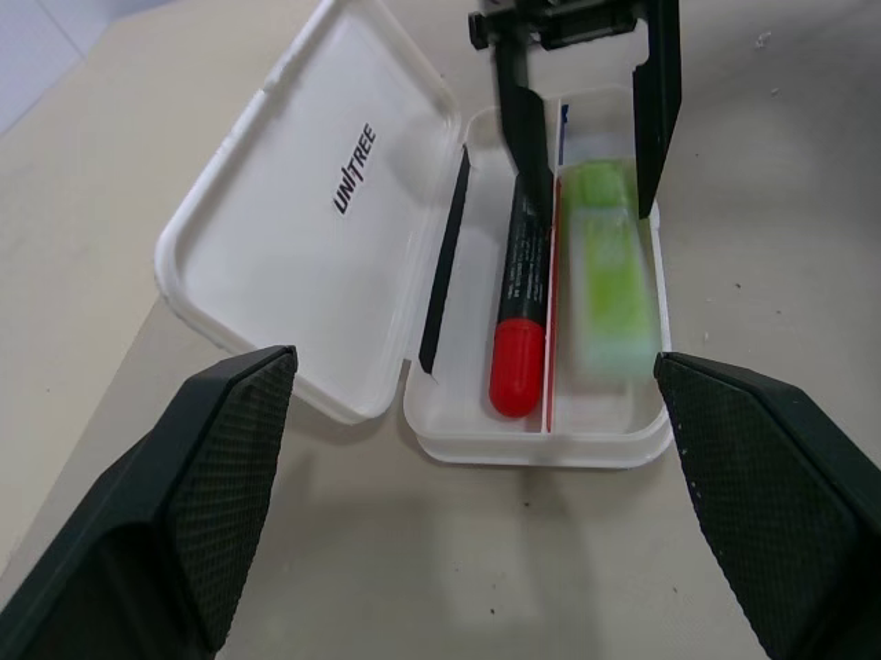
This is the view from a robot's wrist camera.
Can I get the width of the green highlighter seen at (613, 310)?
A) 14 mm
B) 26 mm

B)

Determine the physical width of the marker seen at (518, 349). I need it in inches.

0.6 in.

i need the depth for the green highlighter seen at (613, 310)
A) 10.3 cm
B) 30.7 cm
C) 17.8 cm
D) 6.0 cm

C)

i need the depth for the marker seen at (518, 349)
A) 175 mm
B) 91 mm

A)

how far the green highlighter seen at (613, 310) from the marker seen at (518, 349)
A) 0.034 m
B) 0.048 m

A)

